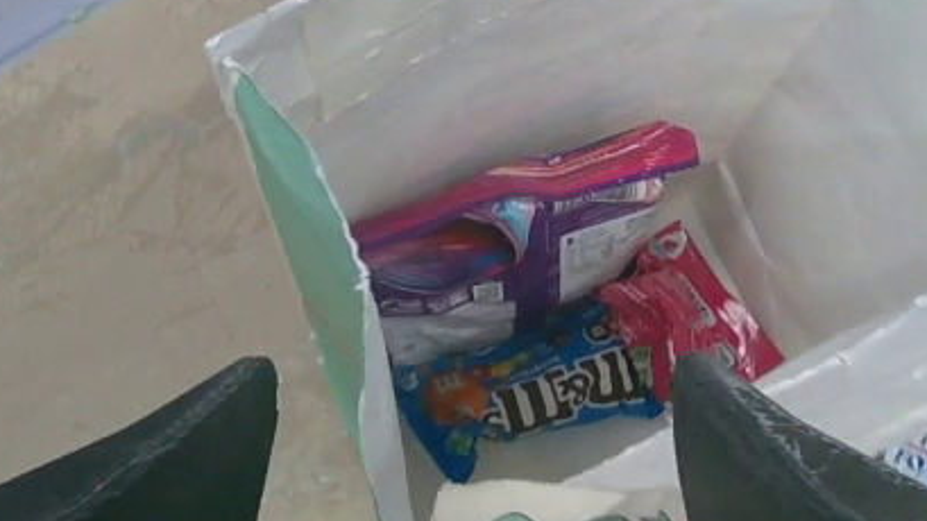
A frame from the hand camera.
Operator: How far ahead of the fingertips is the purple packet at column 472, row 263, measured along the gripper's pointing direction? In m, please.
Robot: 0.133
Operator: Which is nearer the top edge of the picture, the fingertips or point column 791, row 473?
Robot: the fingertips
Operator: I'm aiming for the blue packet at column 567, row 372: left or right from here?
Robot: right
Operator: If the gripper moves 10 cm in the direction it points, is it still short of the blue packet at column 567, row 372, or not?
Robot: yes
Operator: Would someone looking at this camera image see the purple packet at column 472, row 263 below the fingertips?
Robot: no
